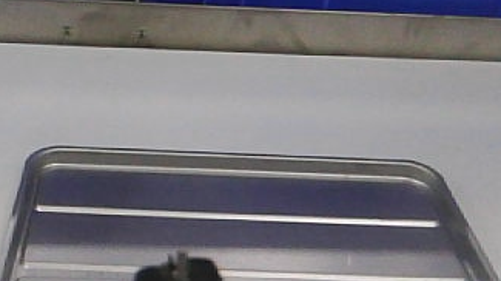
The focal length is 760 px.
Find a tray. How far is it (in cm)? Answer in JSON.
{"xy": [347, 260], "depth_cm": 37.9}
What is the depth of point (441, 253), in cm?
38.6
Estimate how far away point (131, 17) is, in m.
0.57
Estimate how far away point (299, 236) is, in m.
0.39
